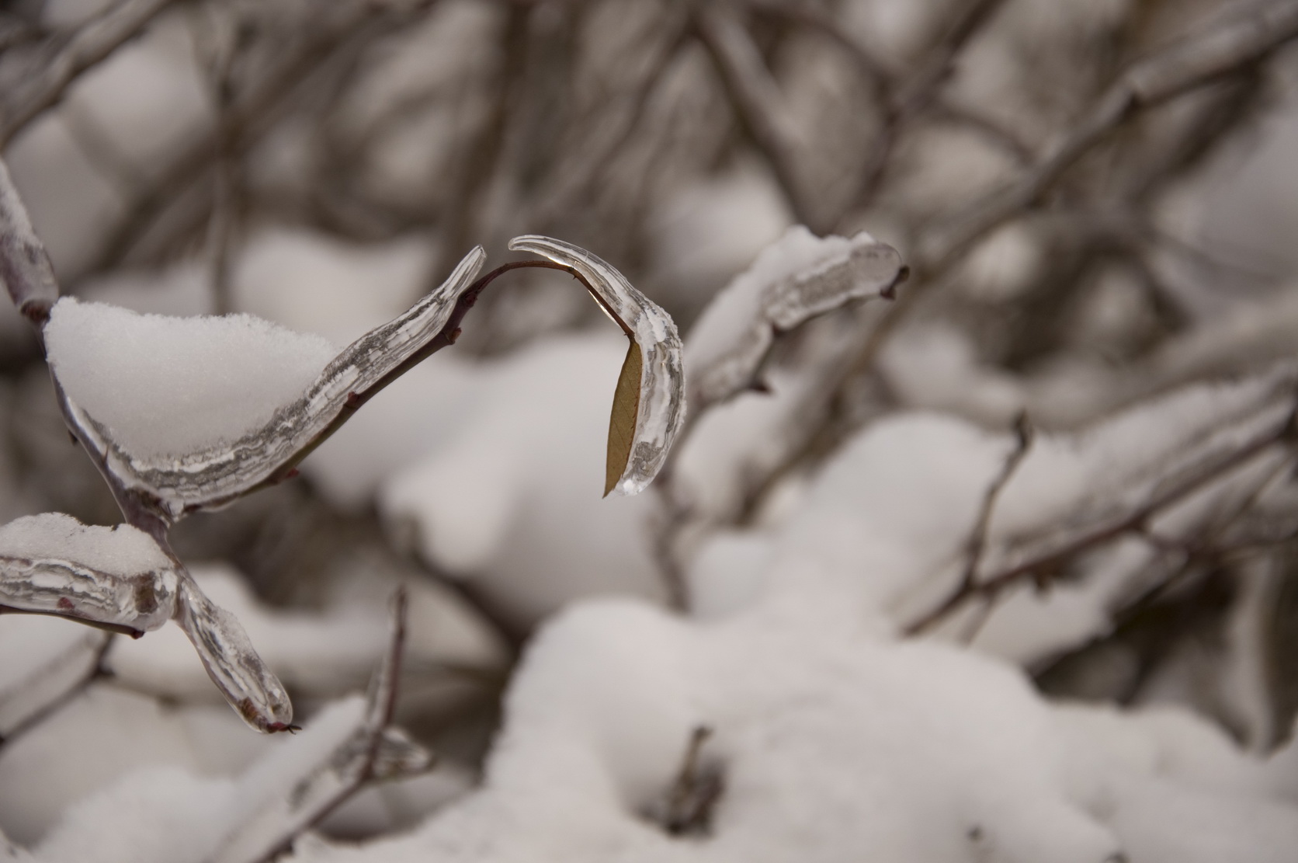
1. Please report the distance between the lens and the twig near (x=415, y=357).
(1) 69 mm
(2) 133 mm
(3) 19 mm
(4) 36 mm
2
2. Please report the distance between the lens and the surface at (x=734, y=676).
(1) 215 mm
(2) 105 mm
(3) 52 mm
1
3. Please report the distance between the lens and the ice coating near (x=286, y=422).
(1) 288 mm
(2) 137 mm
2
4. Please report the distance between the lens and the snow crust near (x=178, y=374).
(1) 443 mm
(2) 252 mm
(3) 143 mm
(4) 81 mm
3
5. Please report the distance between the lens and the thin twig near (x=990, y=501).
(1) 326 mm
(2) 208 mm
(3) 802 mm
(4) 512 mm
2
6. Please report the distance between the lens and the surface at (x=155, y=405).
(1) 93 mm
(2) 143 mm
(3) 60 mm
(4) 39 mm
2
